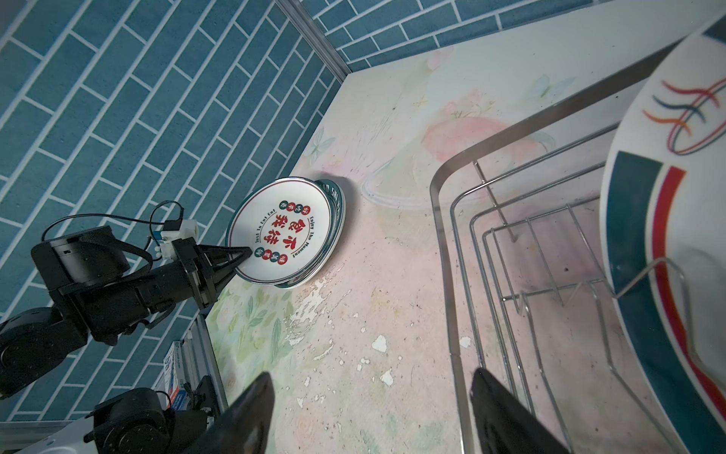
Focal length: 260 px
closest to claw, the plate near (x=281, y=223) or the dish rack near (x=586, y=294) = the dish rack
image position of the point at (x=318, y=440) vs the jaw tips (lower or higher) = lower
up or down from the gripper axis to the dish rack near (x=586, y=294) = down
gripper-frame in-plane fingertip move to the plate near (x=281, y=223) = left 155 mm, down 100 mm
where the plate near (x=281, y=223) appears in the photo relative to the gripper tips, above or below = above
